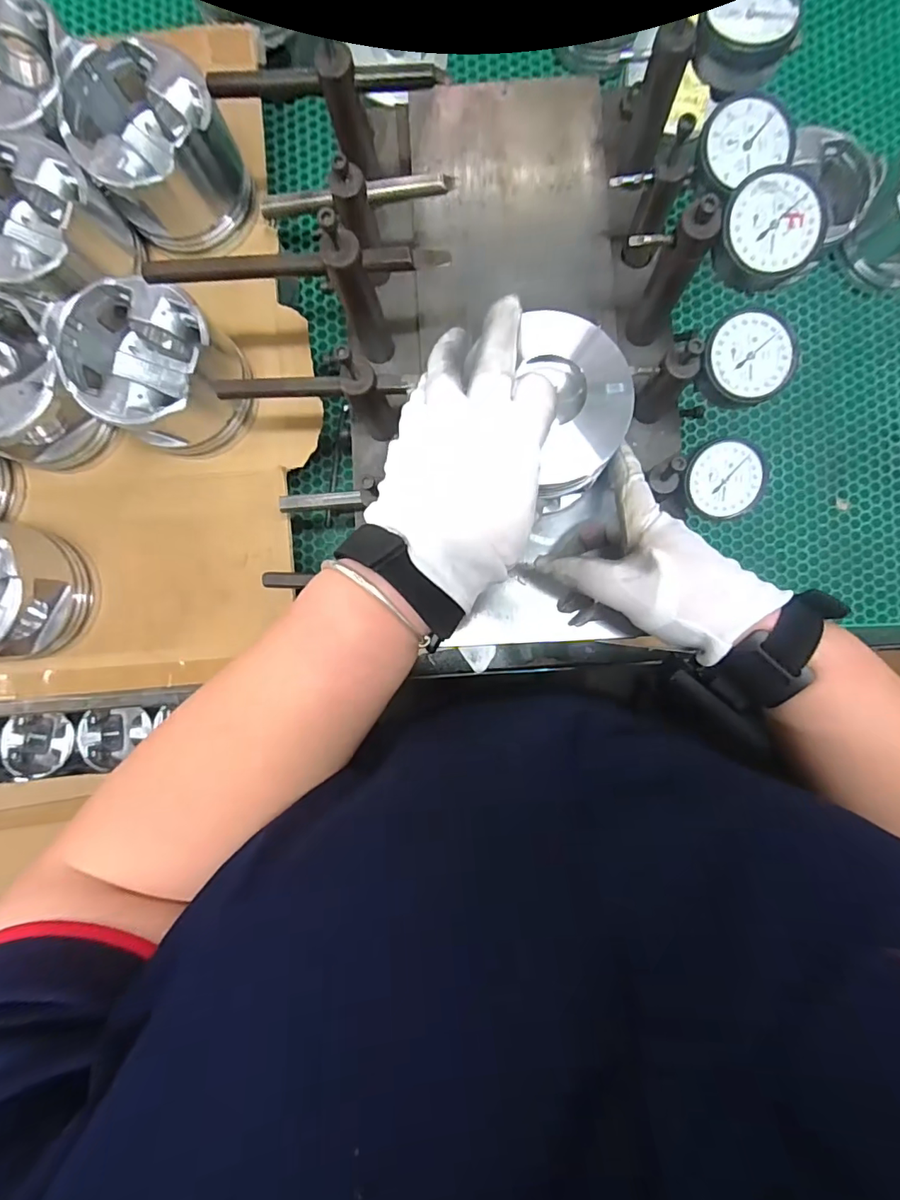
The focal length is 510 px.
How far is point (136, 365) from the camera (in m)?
0.323
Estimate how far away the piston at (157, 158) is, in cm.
38.1
